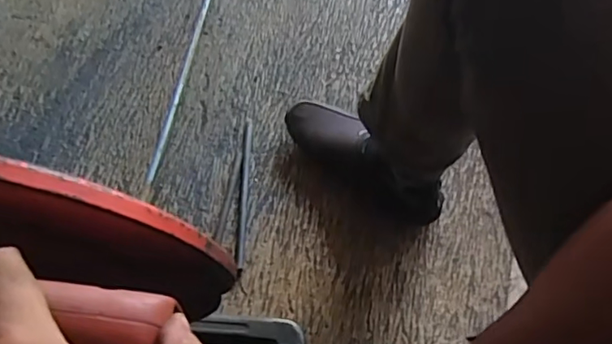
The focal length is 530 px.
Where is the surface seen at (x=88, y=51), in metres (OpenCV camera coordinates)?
(-0.386, -0.214, 0.941)

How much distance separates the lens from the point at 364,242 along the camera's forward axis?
76.1 centimetres

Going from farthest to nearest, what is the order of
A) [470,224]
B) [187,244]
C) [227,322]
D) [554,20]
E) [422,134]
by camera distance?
1. [470,224]
2. [227,322]
3. [422,134]
4. [554,20]
5. [187,244]

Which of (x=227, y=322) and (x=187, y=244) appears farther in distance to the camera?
(x=227, y=322)

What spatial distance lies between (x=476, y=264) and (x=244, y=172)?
364 mm

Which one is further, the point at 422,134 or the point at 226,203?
the point at 226,203

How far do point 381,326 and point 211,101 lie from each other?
1.472ft

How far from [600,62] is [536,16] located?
0.061m

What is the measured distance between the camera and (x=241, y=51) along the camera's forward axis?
3.065ft

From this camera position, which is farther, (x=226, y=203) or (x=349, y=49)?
(x=349, y=49)

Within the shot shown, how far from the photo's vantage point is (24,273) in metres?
0.216

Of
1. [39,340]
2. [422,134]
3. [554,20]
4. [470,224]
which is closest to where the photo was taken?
[39,340]

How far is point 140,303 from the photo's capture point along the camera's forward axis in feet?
0.777

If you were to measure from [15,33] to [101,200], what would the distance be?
800 millimetres

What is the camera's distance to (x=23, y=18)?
3.218 ft

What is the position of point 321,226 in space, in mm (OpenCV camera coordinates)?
(23, 79, 769)

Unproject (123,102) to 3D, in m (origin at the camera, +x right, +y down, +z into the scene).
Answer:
(-0.302, -0.115, 0.881)

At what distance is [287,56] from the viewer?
3.063ft

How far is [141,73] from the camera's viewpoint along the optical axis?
915 millimetres

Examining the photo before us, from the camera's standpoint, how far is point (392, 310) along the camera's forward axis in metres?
0.713

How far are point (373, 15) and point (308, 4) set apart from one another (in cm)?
12.5

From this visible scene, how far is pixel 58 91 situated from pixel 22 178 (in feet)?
2.189

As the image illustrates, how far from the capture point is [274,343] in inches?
24.37
